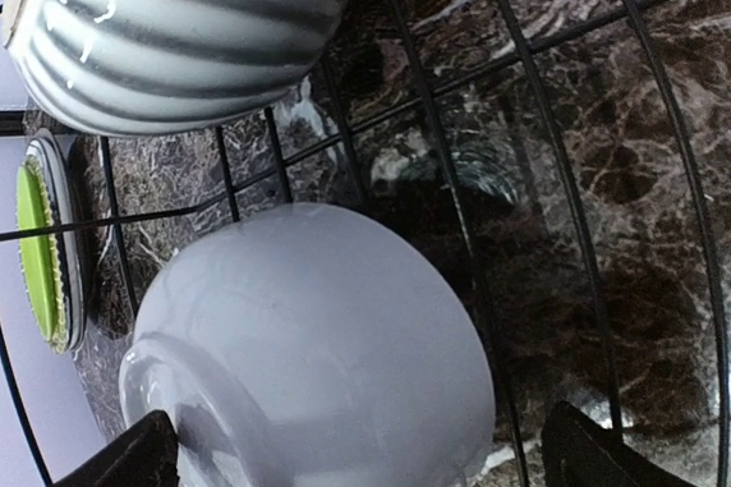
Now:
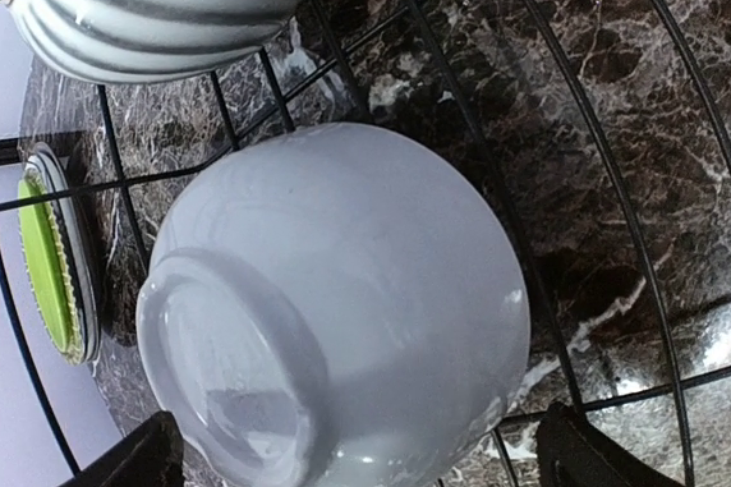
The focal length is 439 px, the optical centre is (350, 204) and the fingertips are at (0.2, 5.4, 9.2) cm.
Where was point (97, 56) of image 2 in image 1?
[91, 119]
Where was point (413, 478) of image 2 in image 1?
out of view
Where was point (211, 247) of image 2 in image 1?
[186, 340]
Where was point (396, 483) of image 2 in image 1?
out of view
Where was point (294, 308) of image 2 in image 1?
[256, 406]
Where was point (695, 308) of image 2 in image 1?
[658, 429]
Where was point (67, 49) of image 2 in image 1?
[60, 107]
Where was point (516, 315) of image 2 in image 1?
[478, 413]
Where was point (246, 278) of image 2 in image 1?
[214, 375]
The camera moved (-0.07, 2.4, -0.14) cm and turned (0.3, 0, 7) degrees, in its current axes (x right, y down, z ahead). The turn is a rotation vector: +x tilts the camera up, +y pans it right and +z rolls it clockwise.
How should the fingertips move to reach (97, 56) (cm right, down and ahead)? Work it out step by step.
Match in image 1: (91, 119)
Lens distortion: too large to triangulate
Depth by eye ≈ 8.9 cm
Right of the camera ≈ -6.1 cm
Down from the camera ≈ -3.6 cm
Offset = (right, down, depth) - fingertips = (-6.1, -3.6, 8.9) - (0.2, 5.4, 9.2) = (-6.3, -9.0, -0.3) cm
Between the fingers? no
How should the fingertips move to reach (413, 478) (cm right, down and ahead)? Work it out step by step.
Match in image 1: out of view, so can't triangulate
Depth by eye ≈ 7.8 cm
Right of the camera ≈ 1.3 cm
Down from the camera ≈ 5.6 cm
Offset = (right, down, depth) - fingertips = (1.3, 5.6, 7.8) - (0.2, 5.4, 9.2) = (1.1, 0.2, -1.4) cm
Between the fingers? yes
